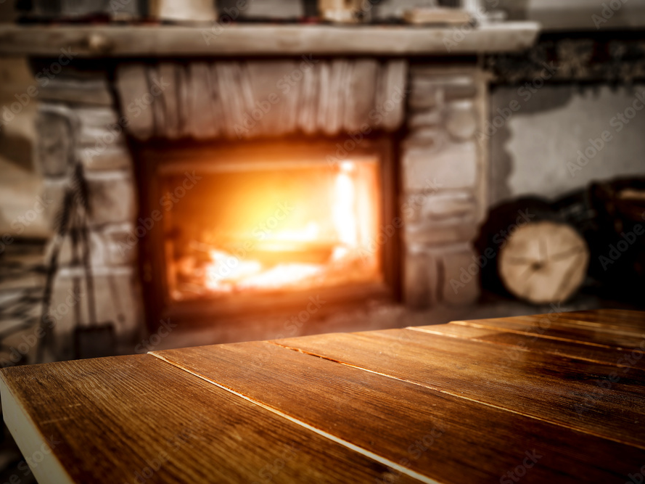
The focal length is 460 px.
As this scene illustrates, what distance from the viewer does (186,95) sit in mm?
2214

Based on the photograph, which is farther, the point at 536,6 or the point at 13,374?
the point at 536,6

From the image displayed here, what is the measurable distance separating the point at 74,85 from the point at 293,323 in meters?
1.61

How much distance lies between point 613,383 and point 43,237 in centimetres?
623

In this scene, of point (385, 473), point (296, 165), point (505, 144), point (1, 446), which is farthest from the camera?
point (505, 144)

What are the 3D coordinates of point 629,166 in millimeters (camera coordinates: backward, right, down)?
(-3241, 2135, -525)

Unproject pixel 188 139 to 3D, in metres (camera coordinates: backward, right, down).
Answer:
(-2.39, -0.70, -0.53)

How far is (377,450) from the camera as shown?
49 centimetres

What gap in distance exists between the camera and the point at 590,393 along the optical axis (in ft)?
2.14

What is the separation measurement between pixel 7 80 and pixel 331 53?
16.5 feet

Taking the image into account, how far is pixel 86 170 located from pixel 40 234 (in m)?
4.08

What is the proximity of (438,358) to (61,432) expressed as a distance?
0.57 meters

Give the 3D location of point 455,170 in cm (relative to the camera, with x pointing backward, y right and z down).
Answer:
(-260, 74, -40)

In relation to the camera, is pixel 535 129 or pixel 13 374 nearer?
pixel 13 374

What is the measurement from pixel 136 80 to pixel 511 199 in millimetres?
2370

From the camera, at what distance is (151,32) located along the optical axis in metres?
2.05

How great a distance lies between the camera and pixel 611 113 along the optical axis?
10.3ft

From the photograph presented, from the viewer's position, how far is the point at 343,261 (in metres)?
2.95

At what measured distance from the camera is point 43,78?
2114mm

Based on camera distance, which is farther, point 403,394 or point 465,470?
point 403,394

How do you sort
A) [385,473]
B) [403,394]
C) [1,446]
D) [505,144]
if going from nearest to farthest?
[385,473], [403,394], [1,446], [505,144]

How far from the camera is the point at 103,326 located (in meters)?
2.29

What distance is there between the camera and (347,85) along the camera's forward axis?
93.1 inches
